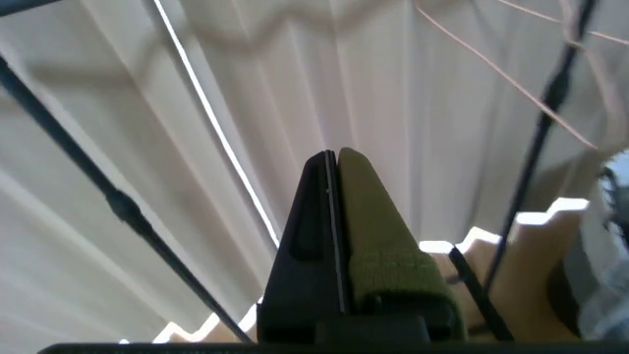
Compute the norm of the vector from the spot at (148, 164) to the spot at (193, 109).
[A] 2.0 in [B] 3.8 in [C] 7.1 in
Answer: C
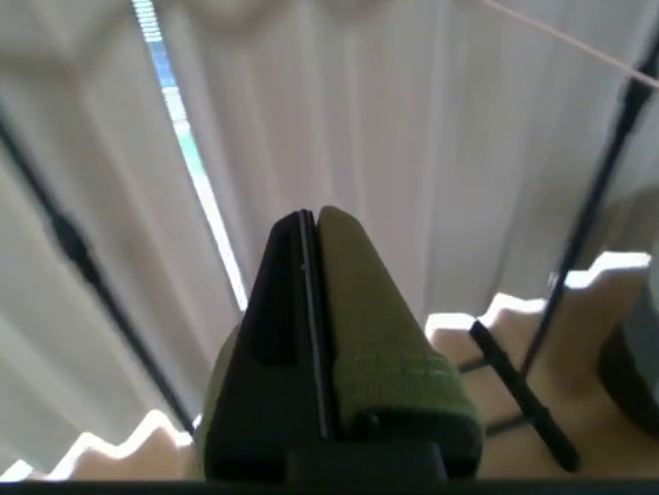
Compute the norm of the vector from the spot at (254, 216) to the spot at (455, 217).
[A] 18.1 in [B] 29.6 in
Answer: A
